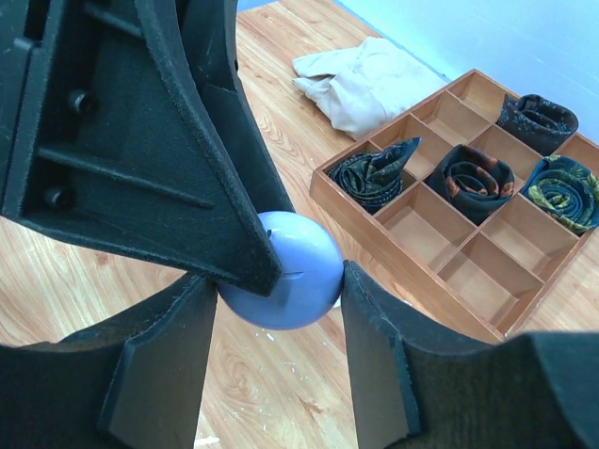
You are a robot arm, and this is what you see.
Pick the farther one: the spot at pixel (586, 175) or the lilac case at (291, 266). It's the spot at pixel (586, 175).
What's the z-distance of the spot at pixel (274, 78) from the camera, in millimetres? It's about 579 mm away.
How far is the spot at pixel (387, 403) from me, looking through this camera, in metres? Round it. Roughly 0.08 m.
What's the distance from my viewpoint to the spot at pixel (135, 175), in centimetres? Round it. 11 cm, roughly.
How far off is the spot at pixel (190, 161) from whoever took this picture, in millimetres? That's 111 mm.
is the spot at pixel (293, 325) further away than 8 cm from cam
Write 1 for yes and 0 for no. 1
